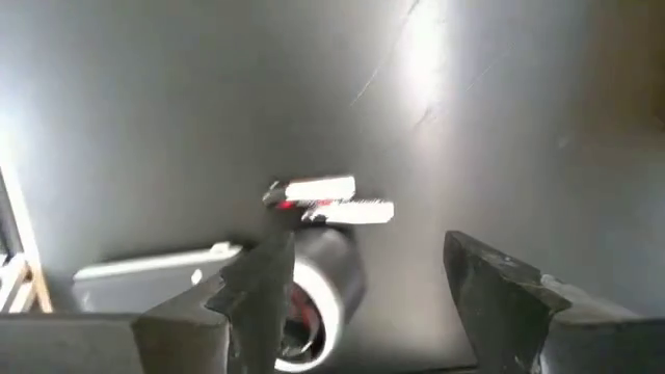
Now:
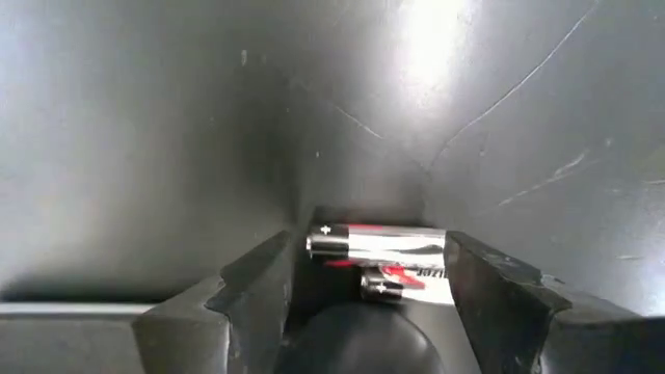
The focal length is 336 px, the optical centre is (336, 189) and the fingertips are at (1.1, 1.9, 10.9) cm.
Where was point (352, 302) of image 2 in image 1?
[297, 229]
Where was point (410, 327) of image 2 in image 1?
[336, 238]
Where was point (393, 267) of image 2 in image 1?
[323, 202]
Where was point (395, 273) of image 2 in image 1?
[324, 206]
